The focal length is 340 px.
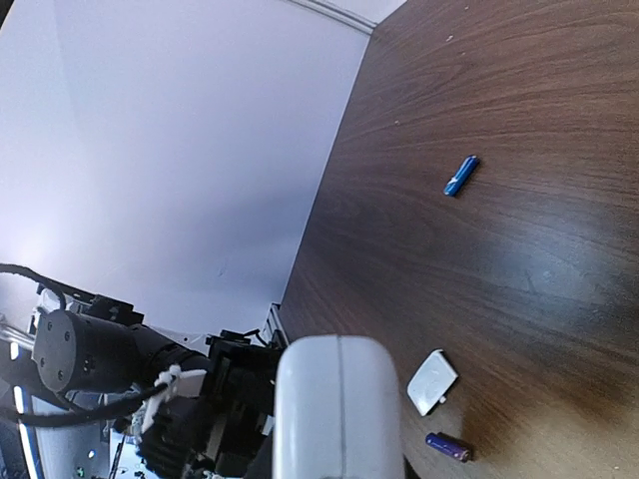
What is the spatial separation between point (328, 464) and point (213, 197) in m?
0.71

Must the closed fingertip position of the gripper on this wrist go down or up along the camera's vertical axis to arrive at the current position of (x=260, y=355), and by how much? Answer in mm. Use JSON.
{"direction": "down", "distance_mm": 33}

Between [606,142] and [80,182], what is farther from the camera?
[80,182]

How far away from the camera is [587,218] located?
0.534ft

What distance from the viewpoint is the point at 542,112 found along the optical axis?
0.694 feet

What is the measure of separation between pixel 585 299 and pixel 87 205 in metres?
0.84

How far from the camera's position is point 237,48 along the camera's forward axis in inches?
26.00

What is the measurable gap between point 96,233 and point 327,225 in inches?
20.80

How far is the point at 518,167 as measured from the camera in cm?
22.7

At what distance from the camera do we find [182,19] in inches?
24.12

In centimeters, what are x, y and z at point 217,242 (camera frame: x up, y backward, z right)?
(-1.2, -72.6, -23.7)

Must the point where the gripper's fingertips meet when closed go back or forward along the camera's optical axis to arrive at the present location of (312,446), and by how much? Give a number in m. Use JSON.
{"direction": "back", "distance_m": 0.039}

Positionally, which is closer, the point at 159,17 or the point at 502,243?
the point at 502,243

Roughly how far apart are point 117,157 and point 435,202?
2.167ft

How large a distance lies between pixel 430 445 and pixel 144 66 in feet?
2.66

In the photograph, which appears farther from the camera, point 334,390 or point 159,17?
point 159,17

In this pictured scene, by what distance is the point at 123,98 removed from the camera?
2.008ft

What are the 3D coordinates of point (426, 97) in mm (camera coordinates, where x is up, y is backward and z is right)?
(176, -387, 129)

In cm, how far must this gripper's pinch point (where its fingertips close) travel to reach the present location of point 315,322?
44.1

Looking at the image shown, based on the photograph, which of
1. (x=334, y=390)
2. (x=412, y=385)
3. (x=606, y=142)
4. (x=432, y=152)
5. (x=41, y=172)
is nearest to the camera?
(x=334, y=390)

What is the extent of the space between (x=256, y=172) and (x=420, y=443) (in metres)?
0.70

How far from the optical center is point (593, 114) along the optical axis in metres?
0.17

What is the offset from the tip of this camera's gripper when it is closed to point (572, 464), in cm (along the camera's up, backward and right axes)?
(-6.9, -2.8, 13.4)

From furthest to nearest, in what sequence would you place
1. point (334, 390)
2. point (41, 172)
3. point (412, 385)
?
point (41, 172)
point (412, 385)
point (334, 390)

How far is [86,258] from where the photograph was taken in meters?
0.65

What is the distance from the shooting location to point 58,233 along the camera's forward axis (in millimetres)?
623

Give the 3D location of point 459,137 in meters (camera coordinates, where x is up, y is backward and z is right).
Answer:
(0.099, -0.307, 0.134)
